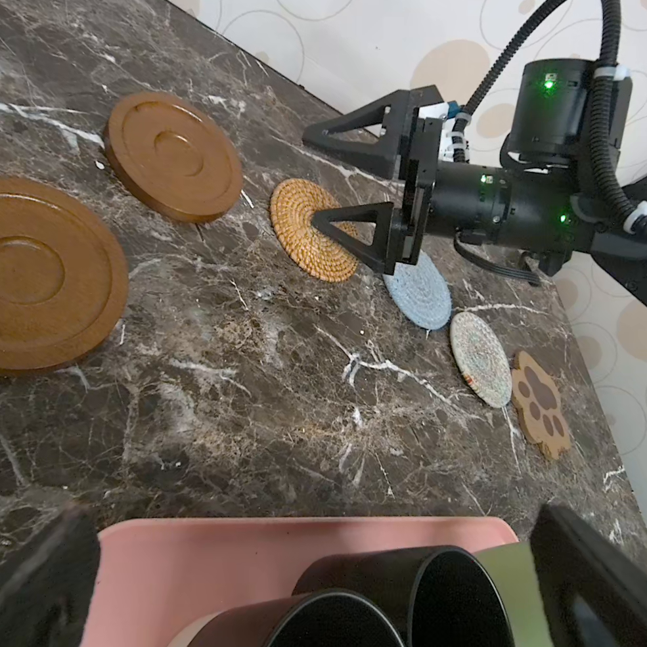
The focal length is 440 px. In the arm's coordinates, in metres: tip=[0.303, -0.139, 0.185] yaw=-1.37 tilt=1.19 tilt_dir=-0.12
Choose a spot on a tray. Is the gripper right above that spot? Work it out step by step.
Tray: at (182, 569)
Spot straight below the gripper: (78, 583)
Offset right in the image ≈ 0.049 m
Offset up in the image ≈ 0.006 m
Image right, in the arm's axes = (cos(yaw), sin(yaw)) = (cos(-1.37), sin(-1.37)) = (0.199, -0.980)
Image up, in the arm's axes = (-sin(yaw), cos(yaw)) = (0.980, 0.199)
Move = offset right * image right + offset up * image up = 0.049 * (0.199, -0.980) + 0.006 * (0.980, 0.199) = (0.016, -0.047) m
Target = tip + move = (0.303, -0.139) + (0.016, -0.047) = (0.319, -0.186) m
Length of the move = sqrt(0.016^2 + (-0.047)^2) = 0.050 m
Lined up (within 0.02 m)? 0.050 >= 0.02, so no
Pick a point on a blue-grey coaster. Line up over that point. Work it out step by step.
Blue-grey coaster: at (419, 288)
Spot straight below the gripper: (78, 583)
Offset right in the image ≈ 0.279 m
Offset up in the image ≈ 0.267 m
Image right, in the arm's axes = (cos(yaw), sin(yaw)) = (cos(-1.37), sin(-1.37)) = (0.199, -0.980)
Image up, in the arm's axes = (-sin(yaw), cos(yaw)) = (0.980, 0.199)
Move = offset right * image right + offset up * image up = 0.279 * (0.199, -0.980) + 0.267 * (0.980, 0.199) = (0.317, -0.220) m
Target = tip + move = (0.303, -0.139) + (0.317, -0.220) = (0.620, -0.359) m
Length of the move = sqrt(0.317^2 + (-0.220)^2) = 0.386 m
Lined up before moving (within 0.02 m)? 0.386 >= 0.02, so no
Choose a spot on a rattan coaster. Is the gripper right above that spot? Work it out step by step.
Rattan coaster: at (301, 197)
Spot straight below the gripper: (78, 583)
Offset right in the image ≈ 0.115 m
Offset up in the image ≈ 0.298 m
Image right, in the arm's axes = (cos(yaw), sin(yaw)) = (cos(-1.37), sin(-1.37)) = (0.199, -0.980)
Image up, in the arm's axes = (-sin(yaw), cos(yaw)) = (0.980, 0.199)
Move = offset right * image right + offset up * image up = 0.115 * (0.199, -0.980) + 0.298 * (0.980, 0.199) = (0.315, -0.053) m
Target = tip + move = (0.303, -0.139) + (0.315, -0.053) = (0.618, -0.192) m
Length of the move = sqrt(0.315^2 + (-0.053)^2) = 0.319 m
Lined up (within 0.02 m)? 0.319 >= 0.02, so no
